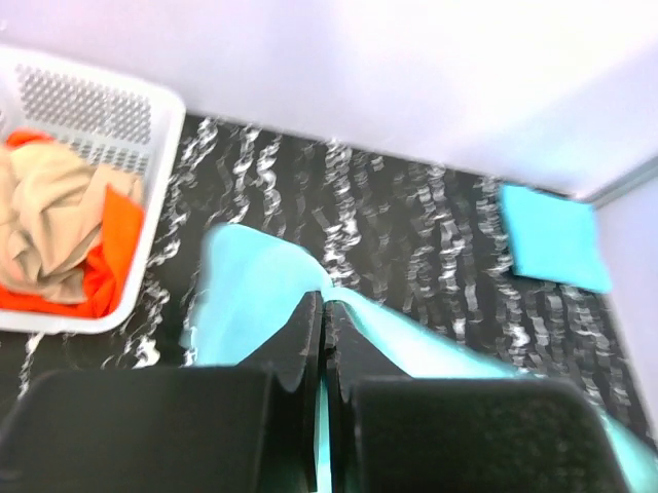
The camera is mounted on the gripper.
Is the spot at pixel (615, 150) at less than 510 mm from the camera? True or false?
false
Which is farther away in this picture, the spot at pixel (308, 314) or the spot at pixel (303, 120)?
the spot at pixel (303, 120)
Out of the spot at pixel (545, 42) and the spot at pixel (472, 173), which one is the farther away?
the spot at pixel (472, 173)
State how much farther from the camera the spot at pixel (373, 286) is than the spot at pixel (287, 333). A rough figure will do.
~556 mm
